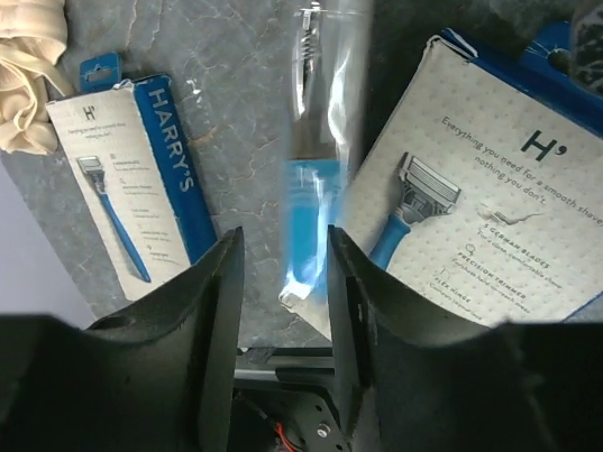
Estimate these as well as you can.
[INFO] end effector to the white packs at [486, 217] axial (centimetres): 2.8
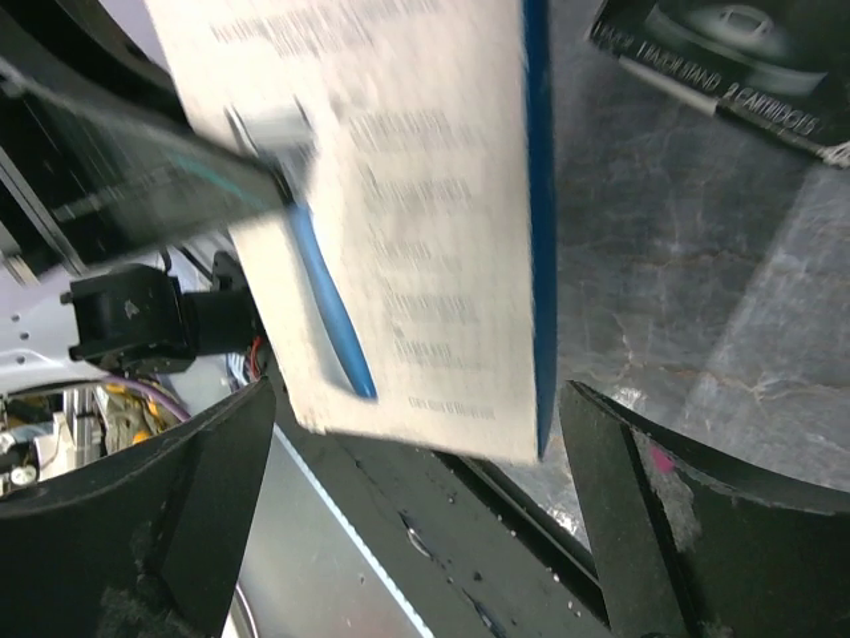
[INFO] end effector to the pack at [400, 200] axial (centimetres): 5.3
